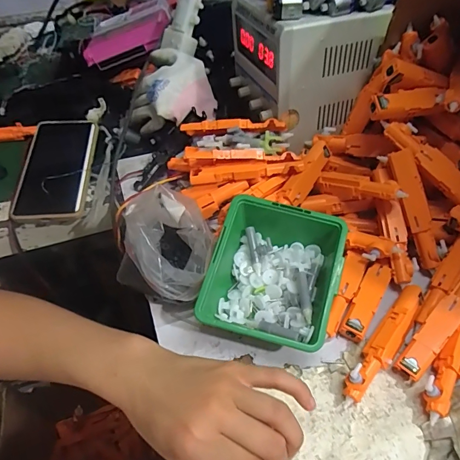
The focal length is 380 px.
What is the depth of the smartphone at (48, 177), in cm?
48.5
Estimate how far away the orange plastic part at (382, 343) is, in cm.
33.7
